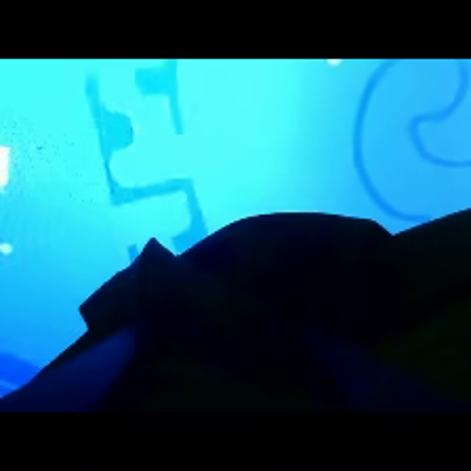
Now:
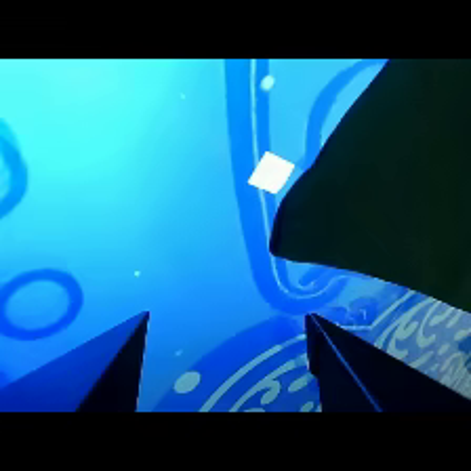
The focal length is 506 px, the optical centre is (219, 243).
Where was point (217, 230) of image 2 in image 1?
out of view
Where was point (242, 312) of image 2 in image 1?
out of view
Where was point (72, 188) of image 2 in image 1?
out of view
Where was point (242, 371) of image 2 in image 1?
out of view
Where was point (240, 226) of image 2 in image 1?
out of view
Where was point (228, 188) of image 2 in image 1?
out of view
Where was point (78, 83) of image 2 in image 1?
out of view
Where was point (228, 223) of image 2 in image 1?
out of view
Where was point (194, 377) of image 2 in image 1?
out of view
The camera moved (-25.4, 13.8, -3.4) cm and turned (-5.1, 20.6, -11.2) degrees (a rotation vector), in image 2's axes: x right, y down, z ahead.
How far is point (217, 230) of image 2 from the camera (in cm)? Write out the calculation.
In image 1: out of view, so can't triangulate
Depth by eye ≈ 23.8 cm
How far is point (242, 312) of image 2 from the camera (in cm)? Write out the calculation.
In image 1: out of view, so can't triangulate
Depth by eye ≈ 28.0 cm
